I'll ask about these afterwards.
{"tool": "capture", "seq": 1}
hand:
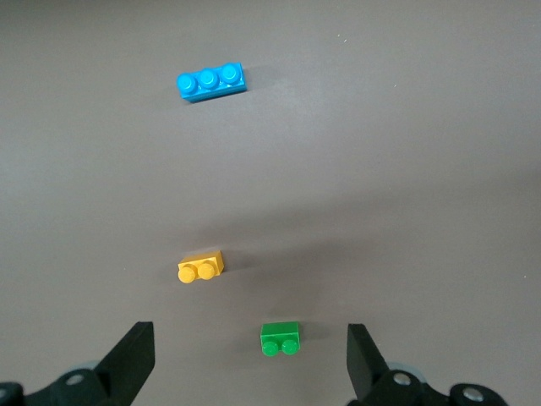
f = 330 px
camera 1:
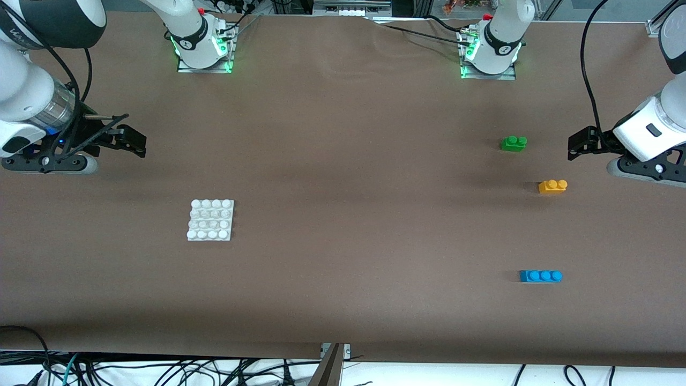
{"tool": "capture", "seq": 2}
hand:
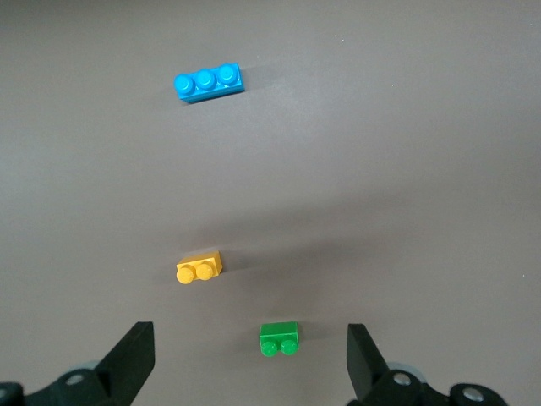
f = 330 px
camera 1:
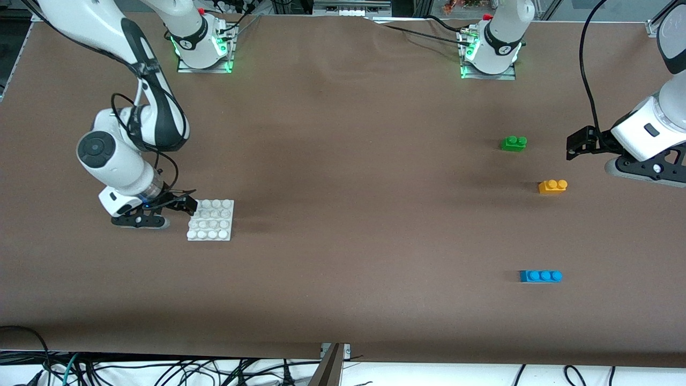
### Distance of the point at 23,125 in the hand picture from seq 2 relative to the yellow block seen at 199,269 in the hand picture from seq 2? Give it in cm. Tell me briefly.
Somewhere around 37.2cm.

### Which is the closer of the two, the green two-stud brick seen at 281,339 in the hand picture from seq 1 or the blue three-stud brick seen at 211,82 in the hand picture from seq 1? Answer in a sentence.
The blue three-stud brick is closer.

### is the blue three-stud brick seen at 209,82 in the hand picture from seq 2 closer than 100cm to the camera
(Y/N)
Y

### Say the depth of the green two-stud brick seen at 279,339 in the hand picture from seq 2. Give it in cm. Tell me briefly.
Around 53.2cm.

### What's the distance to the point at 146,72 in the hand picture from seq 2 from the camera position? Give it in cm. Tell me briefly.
About 50.8cm from the camera.

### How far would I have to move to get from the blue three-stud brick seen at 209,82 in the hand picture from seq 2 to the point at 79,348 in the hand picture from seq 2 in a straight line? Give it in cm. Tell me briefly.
Roughly 52.2cm.

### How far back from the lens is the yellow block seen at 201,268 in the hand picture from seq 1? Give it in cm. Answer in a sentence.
The yellow block seen at 201,268 in the hand picture from seq 1 sits about 49.9cm away.

